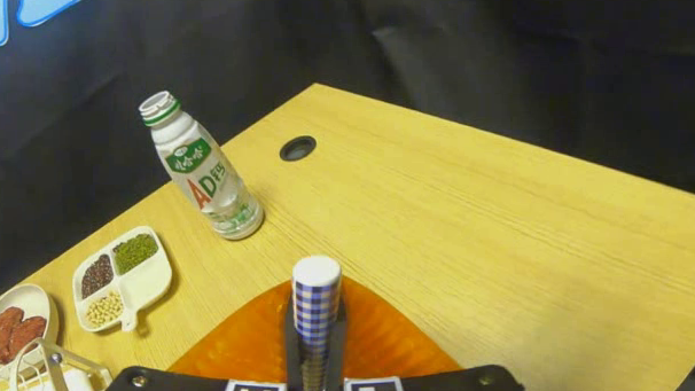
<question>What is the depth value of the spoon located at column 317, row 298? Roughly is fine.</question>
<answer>I'd estimate 0.10 m.</answer>
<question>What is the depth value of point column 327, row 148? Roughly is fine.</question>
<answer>I'd estimate 0.51 m.</answer>
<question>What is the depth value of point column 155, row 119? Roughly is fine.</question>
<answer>I'd estimate 0.31 m.</answer>
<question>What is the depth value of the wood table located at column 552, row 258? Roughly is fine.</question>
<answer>I'd estimate 0.27 m.</answer>
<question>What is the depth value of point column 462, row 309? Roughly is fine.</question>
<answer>I'd estimate 0.27 m.</answer>
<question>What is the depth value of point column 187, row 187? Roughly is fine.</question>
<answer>I'd estimate 0.36 m.</answer>
